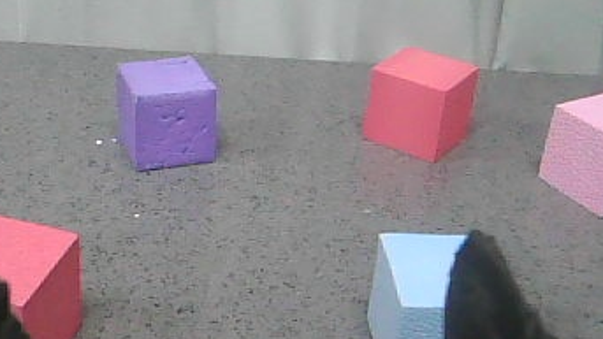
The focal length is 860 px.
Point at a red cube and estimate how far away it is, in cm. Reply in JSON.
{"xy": [421, 95], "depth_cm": 63.1}
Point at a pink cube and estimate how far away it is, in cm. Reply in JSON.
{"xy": [34, 257], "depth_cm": 42.0}
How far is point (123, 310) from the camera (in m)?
0.48
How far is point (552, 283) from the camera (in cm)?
52.7
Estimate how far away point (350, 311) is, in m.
0.49
